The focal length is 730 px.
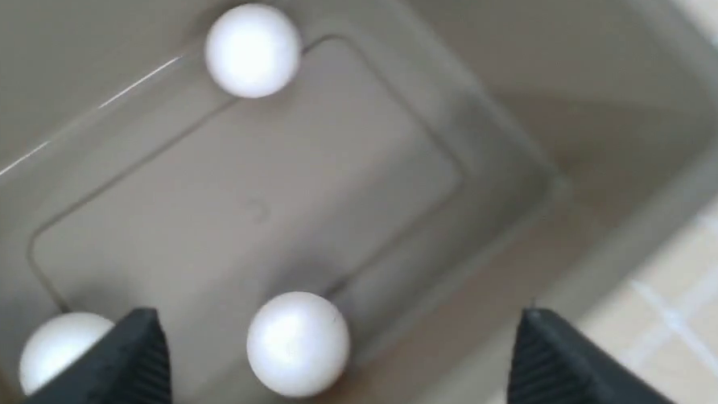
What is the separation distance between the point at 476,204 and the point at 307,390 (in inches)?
4.80

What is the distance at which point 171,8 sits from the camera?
33.0 cm

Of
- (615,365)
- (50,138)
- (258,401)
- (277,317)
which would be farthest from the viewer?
(50,138)

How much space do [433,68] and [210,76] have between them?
0.362 ft

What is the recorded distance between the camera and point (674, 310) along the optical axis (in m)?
0.34

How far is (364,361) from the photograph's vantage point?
1.030 ft

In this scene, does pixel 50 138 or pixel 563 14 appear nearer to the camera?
pixel 563 14

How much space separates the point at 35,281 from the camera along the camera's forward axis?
0.31 meters

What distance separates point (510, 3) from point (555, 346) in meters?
0.23

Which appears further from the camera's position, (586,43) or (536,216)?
(536,216)

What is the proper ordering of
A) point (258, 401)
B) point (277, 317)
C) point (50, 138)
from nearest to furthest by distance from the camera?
point (277, 317) < point (258, 401) < point (50, 138)

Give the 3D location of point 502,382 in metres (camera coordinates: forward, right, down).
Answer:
(0.227, 0.044, 0.055)

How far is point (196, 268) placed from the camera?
321 millimetres

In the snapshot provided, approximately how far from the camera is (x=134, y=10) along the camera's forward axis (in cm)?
31.4

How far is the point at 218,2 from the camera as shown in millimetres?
350

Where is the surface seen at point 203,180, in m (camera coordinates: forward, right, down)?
(0.333, -0.072, -0.010)

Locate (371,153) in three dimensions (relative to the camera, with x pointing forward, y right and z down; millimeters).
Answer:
(347, 6, -23)

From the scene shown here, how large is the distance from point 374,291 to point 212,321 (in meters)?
0.07

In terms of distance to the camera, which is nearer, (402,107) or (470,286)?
(470,286)

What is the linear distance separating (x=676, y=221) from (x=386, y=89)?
6.24 inches

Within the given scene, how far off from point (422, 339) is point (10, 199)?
19.2cm

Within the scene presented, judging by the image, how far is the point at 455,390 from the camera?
8.98 inches

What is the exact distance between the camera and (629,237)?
23.9 cm
